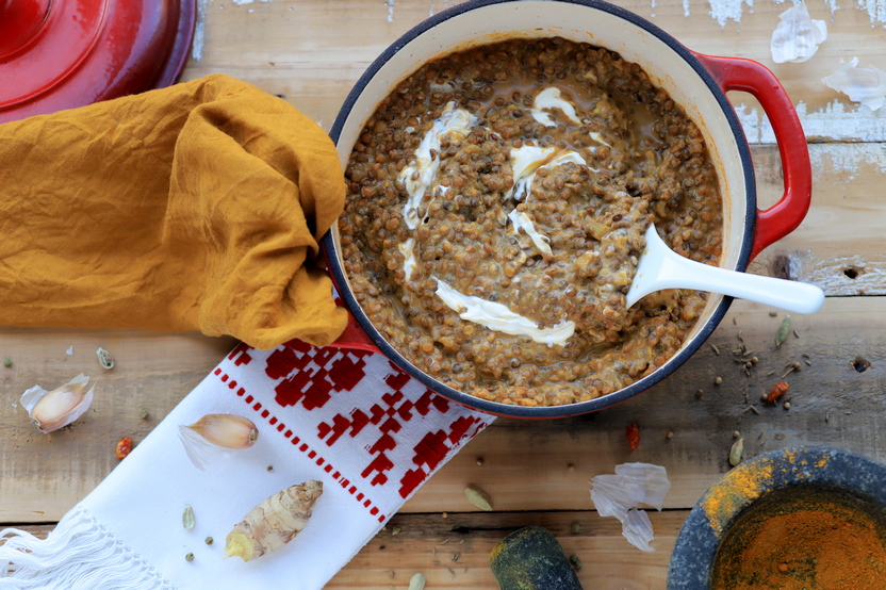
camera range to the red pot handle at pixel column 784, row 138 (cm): 56.9
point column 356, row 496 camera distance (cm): 65.4
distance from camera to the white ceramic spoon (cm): 56.4
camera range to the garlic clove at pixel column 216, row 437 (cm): 64.7
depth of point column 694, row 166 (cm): 61.9
